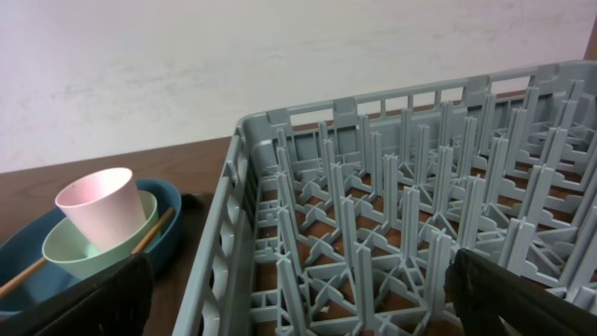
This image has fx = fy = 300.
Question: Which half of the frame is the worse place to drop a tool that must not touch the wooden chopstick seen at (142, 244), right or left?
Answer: left

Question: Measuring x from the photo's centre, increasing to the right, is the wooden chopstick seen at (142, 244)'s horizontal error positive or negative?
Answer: negative

